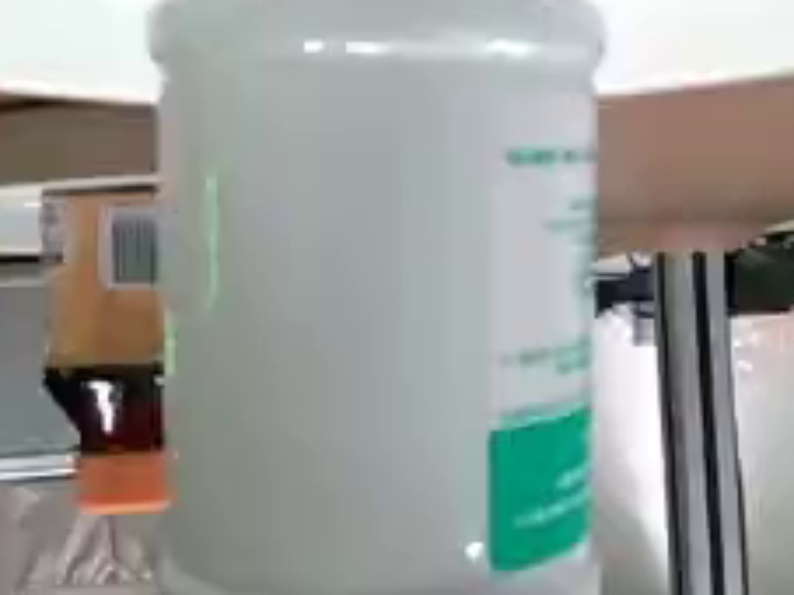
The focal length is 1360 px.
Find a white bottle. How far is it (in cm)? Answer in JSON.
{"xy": [376, 568], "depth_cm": 11.9}
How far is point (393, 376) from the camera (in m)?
0.119
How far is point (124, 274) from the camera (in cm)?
37.4
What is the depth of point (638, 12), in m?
0.212
